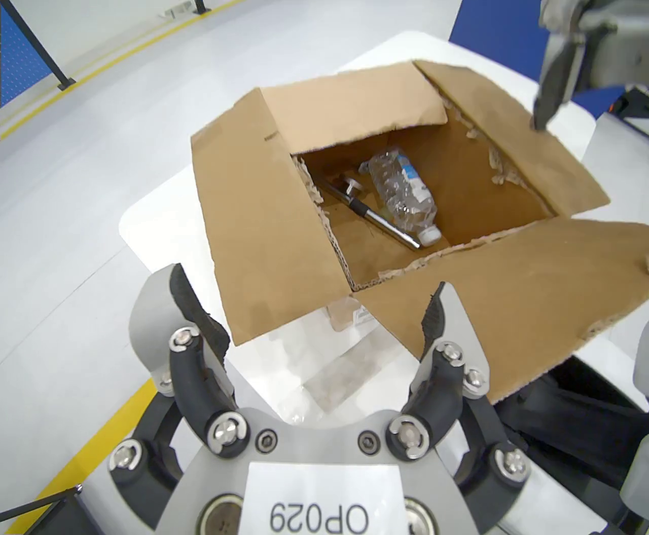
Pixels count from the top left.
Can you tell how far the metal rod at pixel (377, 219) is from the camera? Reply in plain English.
Approximately 40.1 centimeters.
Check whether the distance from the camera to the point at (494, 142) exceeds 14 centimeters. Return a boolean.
True
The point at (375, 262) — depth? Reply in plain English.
The depth is 38.2 centimeters.
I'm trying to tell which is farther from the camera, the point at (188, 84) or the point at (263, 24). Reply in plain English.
Probably the point at (263, 24).
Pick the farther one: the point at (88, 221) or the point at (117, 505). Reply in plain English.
The point at (88, 221) is further.
